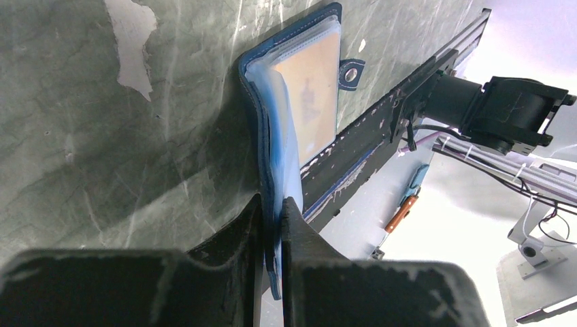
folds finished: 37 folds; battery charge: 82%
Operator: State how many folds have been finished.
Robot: 37 folds have been finished.
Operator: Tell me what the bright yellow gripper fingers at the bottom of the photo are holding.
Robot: The gripper fingers are black, not yellow.
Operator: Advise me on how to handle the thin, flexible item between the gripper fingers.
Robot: Grip it gently by its edge and move it slowly so that it doesn't bend, crease or slip.
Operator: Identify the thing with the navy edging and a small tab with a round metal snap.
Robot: It looks like a wallet or card holder with a snap-fastened strap.
Operator: I need to know which is nearer the camera, the spot at pixel (307, 152) or the spot at pixel (507, 37).
Robot: spot at pixel (307, 152)
Operator: Can you tell how far the spot located at (309, 88) is from the camera (cm)? Just the number.
Robot: 19.1
